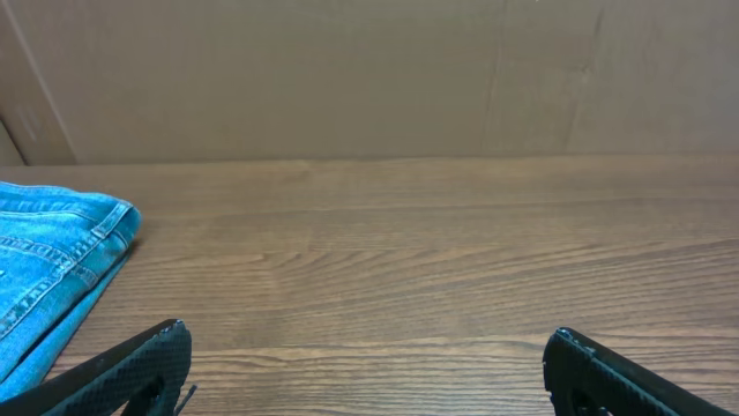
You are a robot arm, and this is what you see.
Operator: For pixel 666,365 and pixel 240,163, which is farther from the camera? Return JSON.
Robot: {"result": "pixel 240,163"}
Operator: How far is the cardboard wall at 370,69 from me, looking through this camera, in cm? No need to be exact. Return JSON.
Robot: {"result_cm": 55}
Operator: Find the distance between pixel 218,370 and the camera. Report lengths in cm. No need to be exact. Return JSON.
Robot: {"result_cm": 28}
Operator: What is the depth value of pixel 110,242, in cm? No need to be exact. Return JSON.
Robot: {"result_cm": 36}
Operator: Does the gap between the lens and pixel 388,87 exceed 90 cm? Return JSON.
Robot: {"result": false}
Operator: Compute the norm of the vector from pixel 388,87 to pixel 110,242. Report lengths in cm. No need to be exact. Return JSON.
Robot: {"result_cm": 41}
